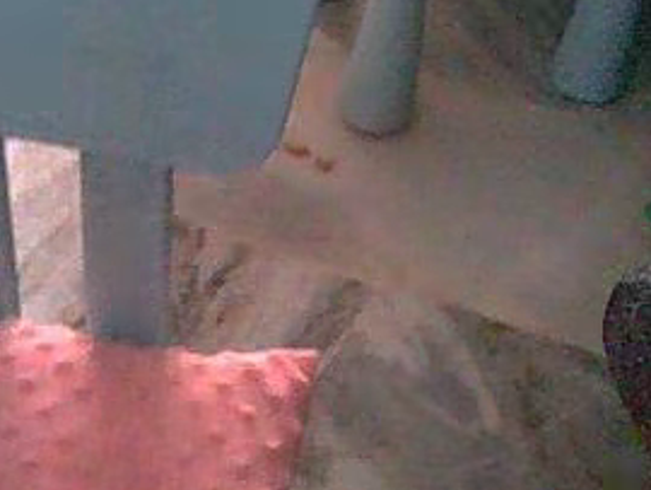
Please determine whether point [644, 346] is closer to the camera than point [382, 51].
Answer: Yes.
Along the viewing direction, how far away is point [220, 310]? I need it in cm. Roughly is fine.
Answer: 99cm.
What's the distance from my viewpoint to point [194, 281]? I need it in cm. Roughly is fine.
Answer: 100cm.
From this vantage point, how far off is point [153, 32]? I need it in cm. Roughly is fine.
Answer: 42cm.
What's the distance to point [172, 8] from the camera position? I need it in cm. Roughly is fine.
Answer: 41cm.
What is the true 3D distance from point [382, 51] to point [194, 281]? I need it in cm. Roughly is fine.
Answer: 32cm.
